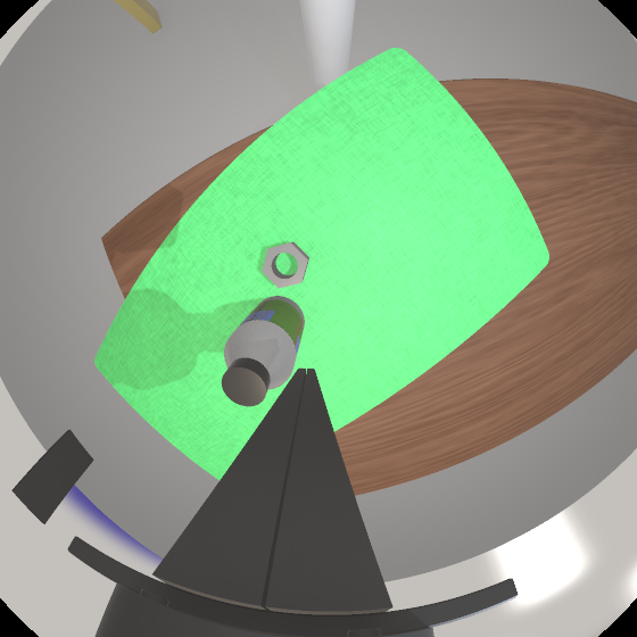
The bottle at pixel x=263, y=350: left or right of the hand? Left
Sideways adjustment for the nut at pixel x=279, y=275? 3.6 cm to the left
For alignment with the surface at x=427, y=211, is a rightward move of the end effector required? Yes
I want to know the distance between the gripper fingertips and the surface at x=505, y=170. 29.6 cm
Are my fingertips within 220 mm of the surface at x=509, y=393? No
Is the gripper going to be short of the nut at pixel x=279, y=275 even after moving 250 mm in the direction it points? No
